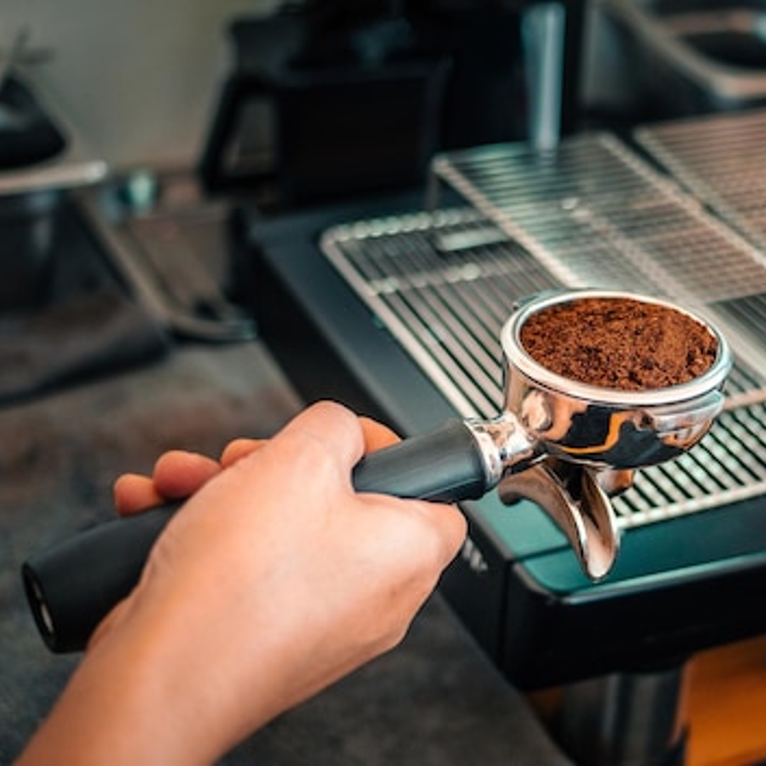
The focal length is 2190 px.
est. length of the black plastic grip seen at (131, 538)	125 mm.
